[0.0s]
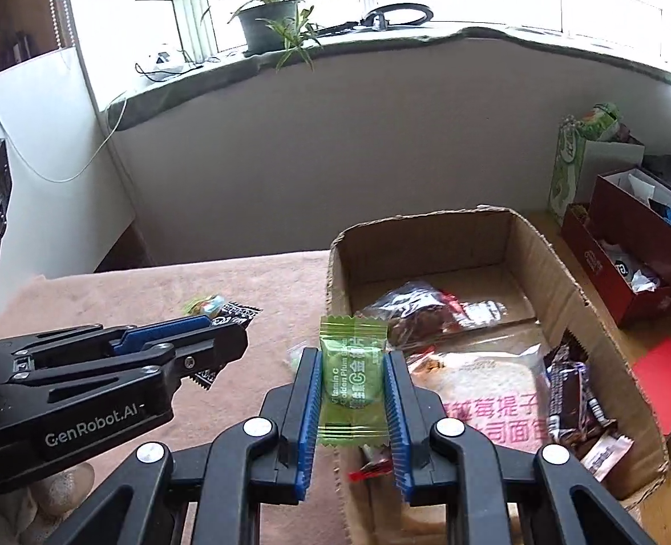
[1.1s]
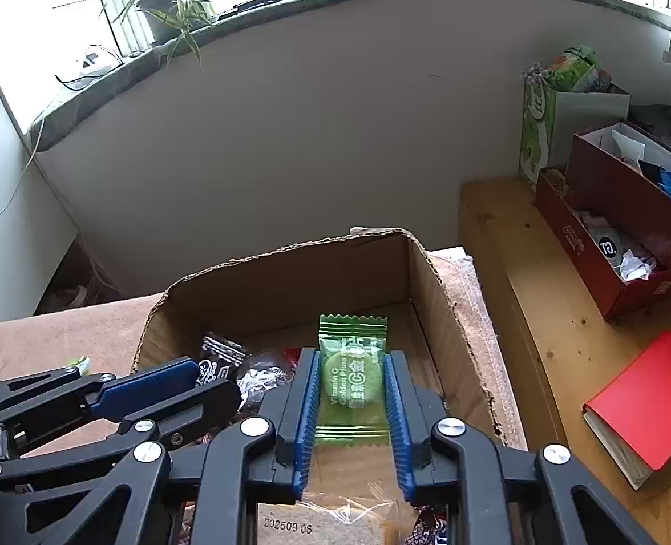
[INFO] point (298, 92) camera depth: 0.57 meters
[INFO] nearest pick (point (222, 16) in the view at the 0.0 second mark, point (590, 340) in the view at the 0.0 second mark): point (590, 340) in the view at the 0.0 second mark
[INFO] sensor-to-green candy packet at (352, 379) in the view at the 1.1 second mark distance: 0.12 meters
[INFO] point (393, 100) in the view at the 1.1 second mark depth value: 0.59 meters
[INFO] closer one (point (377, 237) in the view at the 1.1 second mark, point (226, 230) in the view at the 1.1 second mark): point (377, 237) in the view at the 1.1 second mark
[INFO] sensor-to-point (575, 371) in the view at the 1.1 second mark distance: 0.39 meters
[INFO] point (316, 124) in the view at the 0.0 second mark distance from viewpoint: 0.70 meters
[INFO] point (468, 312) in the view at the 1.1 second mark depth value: 0.22 meters
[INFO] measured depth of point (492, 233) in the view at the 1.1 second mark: 0.61 meters
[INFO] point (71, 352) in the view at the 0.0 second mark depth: 0.13 meters
